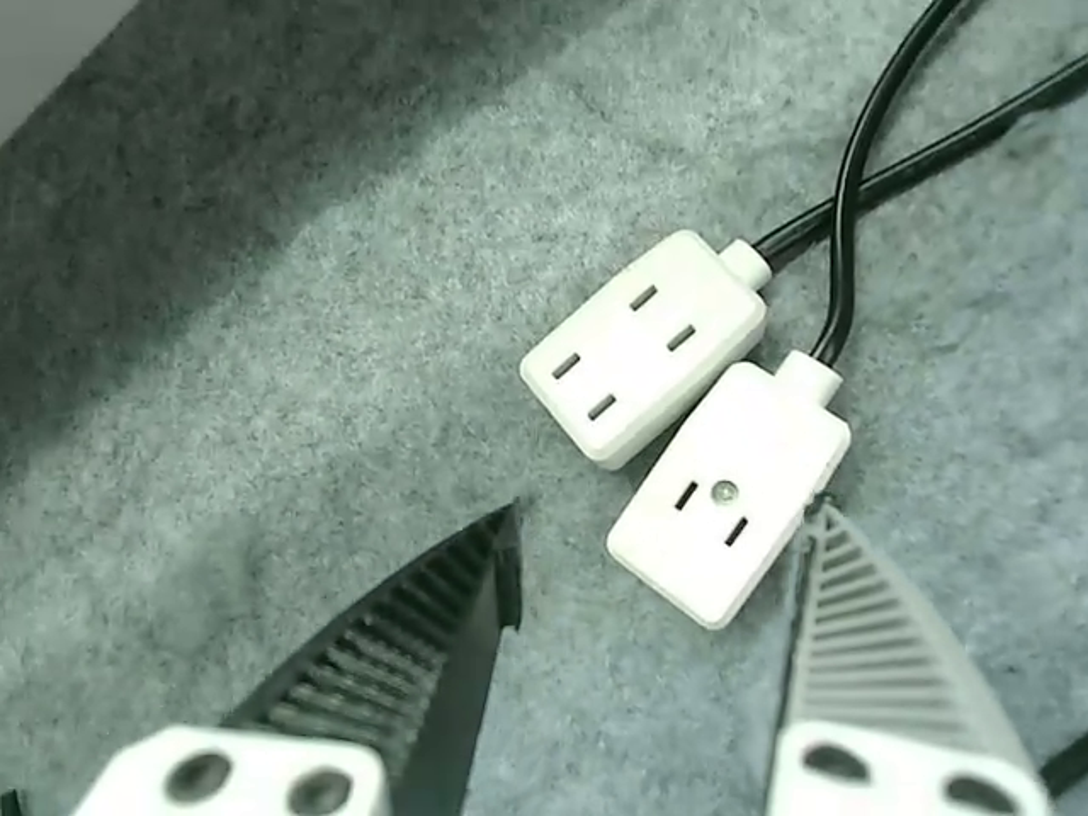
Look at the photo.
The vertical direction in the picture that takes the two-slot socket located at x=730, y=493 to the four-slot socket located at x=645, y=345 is up.
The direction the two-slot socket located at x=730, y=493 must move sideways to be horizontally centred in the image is left.
